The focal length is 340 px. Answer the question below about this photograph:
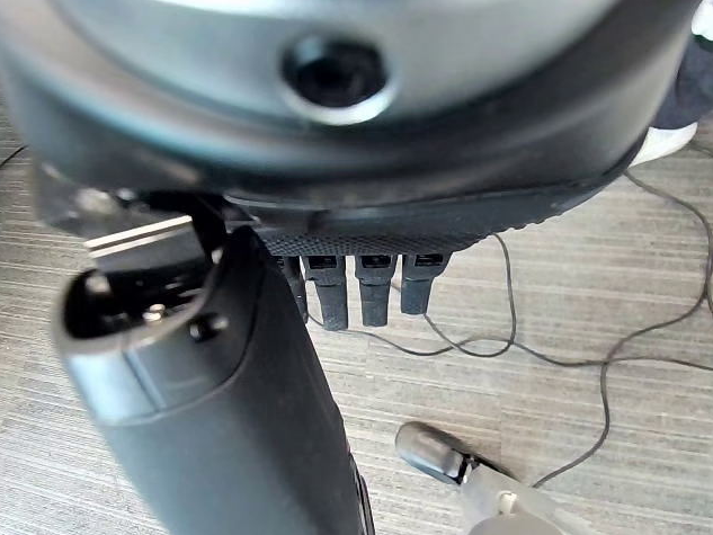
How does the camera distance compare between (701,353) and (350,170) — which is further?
(701,353)

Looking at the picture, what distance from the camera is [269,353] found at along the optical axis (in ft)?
0.199

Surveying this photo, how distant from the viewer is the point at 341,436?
8.7 cm

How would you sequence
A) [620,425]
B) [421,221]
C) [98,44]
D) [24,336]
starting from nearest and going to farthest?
1. [98,44]
2. [421,221]
3. [620,425]
4. [24,336]

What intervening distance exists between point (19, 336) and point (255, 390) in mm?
1221

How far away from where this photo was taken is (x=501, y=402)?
0.608 metres

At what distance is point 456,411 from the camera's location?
2.028 feet

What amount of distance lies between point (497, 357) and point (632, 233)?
0.356 metres

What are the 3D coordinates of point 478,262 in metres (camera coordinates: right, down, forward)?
(0.248, -0.008, 0.696)

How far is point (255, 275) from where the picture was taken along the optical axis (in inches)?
2.42

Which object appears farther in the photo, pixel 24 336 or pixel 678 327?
pixel 24 336

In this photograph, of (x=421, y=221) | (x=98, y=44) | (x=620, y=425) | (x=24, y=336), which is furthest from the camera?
(x=24, y=336)

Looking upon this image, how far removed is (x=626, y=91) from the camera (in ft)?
0.172

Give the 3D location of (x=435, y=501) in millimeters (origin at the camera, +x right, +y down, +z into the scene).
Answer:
(139, 413, 584)

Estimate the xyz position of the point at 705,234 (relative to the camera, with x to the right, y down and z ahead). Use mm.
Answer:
(647, -60, 626)

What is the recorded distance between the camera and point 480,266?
69.4 cm

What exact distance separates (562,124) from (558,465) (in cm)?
70.2

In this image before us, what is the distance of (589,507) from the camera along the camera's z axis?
54.1 centimetres

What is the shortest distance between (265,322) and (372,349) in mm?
647

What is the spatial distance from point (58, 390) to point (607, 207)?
1300 millimetres

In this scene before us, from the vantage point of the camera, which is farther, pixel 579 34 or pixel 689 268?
pixel 689 268

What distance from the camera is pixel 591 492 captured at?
1.791ft

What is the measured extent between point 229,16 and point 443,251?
3.00 inches
